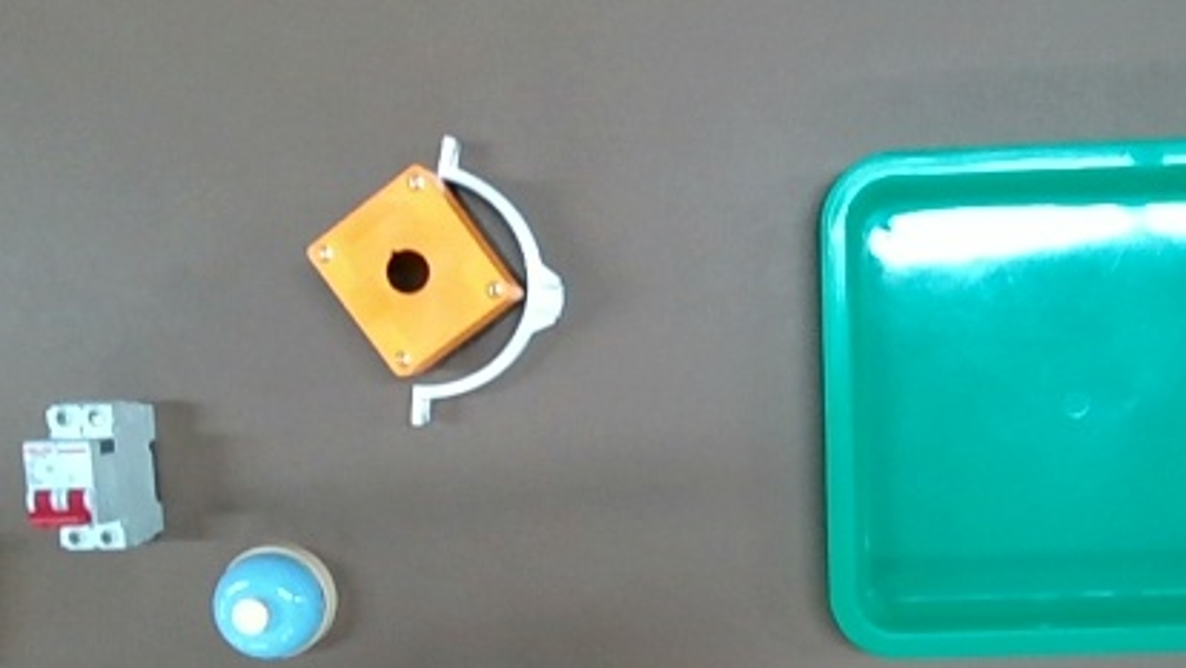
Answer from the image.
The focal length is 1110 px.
* **measured depth of the green tray @ column 1155, row 382:** 58.8 cm
* **the blue round button @ column 276, row 592 width, estimated:** 6.4 cm
* **the blue round button @ column 276, row 592 distance to camera:** 59.8 cm
* **line length the green tray @ column 1155, row 382 to the blue round button @ column 276, row 592:** 48.5 cm
